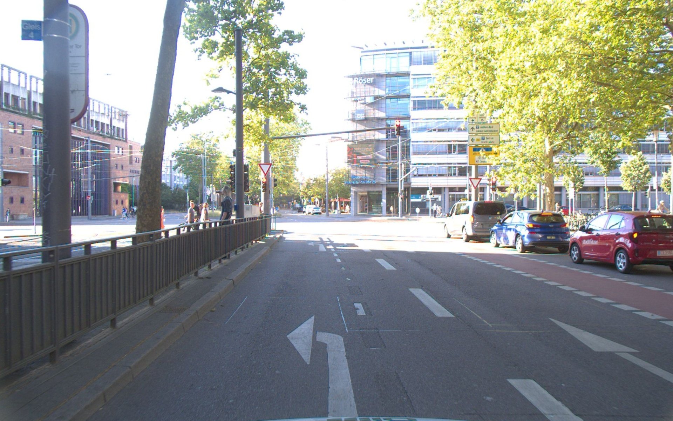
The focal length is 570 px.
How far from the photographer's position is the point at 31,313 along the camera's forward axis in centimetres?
452

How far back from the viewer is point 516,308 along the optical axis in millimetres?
8840

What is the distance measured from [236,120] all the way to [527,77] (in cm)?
1335

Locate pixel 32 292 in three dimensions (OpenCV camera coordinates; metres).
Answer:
(-2.50, 0.65, 4.57)

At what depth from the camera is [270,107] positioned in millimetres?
20611

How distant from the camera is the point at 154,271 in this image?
7.73 meters

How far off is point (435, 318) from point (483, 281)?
4.19 m

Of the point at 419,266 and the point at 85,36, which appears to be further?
the point at 419,266

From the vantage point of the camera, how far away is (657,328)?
7453mm

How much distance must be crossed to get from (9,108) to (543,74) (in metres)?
77.8

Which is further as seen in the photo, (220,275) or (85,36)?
(220,275)

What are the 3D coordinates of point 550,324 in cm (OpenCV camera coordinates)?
(282, 151, 766)

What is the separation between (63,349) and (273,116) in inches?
774

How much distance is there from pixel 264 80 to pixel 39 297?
17229mm

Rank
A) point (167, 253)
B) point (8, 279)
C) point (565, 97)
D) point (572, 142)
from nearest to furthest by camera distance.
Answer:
point (8, 279), point (167, 253), point (565, 97), point (572, 142)

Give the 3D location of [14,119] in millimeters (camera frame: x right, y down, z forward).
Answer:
(-45540, -11607, 78707)

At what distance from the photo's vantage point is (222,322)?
755 centimetres

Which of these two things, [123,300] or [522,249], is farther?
[522,249]

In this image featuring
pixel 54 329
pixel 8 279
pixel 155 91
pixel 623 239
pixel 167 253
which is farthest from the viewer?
pixel 623 239

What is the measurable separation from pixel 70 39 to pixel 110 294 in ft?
9.67

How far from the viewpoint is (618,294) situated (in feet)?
34.0

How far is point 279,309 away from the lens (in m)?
8.52

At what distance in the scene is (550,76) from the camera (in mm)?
22872
